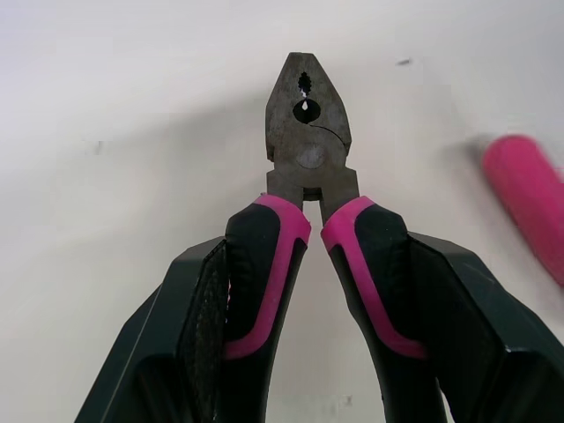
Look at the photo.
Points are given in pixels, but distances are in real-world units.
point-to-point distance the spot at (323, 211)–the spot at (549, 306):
108 mm
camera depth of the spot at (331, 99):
119 mm
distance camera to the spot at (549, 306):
136 mm
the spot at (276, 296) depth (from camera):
80 mm
